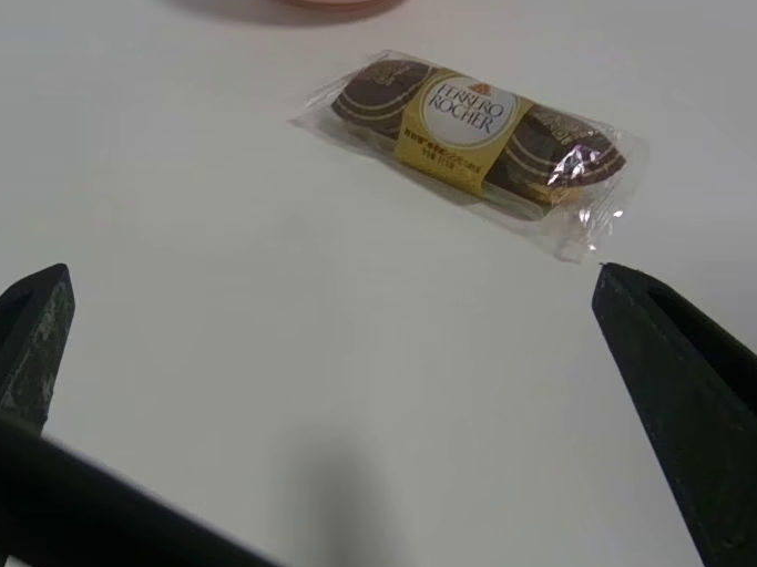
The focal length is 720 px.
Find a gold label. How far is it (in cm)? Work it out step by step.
Pixel: (461, 116)
Endpoints: (435, 178), (480, 81)
Size in pixels = sqrt((480 - 435)^2 + (178 - 81)^2) = 107 px
True size: about 4.0 cm
Depth = focal length * true size / size in pixels = 720 * 4.0 / 107 = 26.9 cm
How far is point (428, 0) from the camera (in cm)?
40.3
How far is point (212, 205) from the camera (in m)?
0.283
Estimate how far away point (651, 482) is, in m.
0.195
